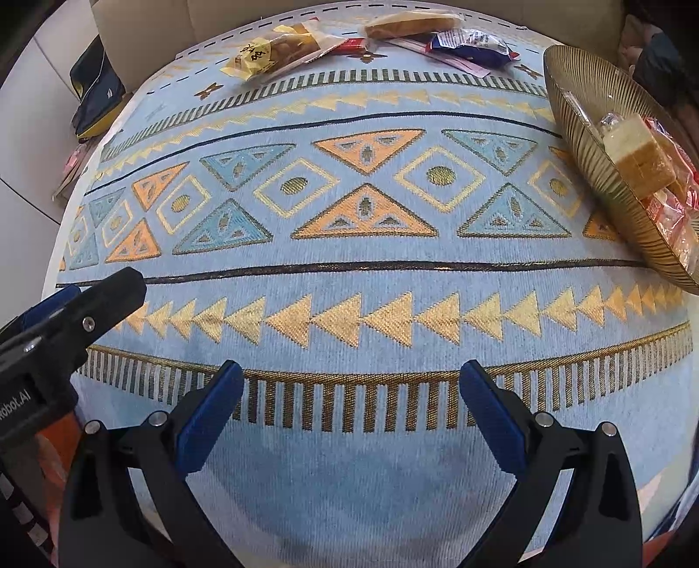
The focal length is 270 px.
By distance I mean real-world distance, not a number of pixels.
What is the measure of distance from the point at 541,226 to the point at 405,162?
0.332 ft

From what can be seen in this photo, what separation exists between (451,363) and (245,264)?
0.131m

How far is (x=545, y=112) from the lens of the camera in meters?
0.167

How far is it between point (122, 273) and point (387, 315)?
127 millimetres

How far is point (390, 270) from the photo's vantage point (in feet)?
0.473

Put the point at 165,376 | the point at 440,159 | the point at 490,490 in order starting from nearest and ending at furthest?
the point at 490,490 → the point at 165,376 → the point at 440,159

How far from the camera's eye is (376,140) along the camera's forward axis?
174 millimetres

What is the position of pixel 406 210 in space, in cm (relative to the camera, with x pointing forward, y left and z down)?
(15.5, -3.5, -4.6)

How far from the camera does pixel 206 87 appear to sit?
0.795 ft

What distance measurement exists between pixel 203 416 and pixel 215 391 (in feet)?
0.041

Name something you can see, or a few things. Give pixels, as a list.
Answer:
- ribbed golden glass bowl (568,130)
- clear-wrapped pale cake block (640,153)
- clear-wrapped flat tan cake (410,22)

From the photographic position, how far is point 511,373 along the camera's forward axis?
11.8 centimetres

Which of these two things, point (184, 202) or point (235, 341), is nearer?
point (235, 341)

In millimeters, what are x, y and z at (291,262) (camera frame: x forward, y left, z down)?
(153, 33, -15)

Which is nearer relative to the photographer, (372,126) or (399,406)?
(399,406)

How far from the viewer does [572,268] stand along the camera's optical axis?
5.02 inches

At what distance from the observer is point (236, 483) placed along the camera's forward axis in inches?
4.52

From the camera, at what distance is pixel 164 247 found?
172 mm
